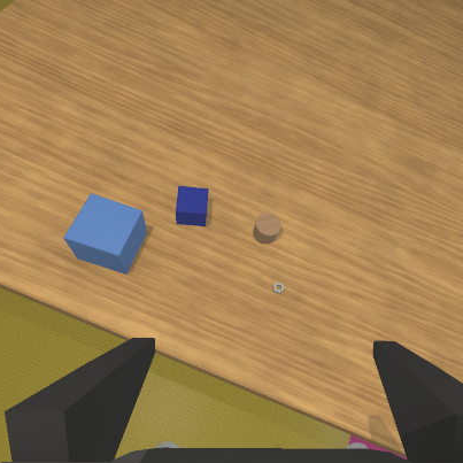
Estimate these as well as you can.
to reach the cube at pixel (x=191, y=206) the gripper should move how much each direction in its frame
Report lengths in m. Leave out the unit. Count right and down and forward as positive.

-0.077, -0.013, +0.258

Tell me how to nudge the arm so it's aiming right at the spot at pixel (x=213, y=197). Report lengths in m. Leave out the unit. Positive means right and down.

-0.062, -0.017

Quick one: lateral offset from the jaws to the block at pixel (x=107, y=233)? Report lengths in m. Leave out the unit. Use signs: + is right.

-0.140

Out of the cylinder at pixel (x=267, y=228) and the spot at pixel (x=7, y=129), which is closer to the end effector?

cylinder at pixel (x=267, y=228)

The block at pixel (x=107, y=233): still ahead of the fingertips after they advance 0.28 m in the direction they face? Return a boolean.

False

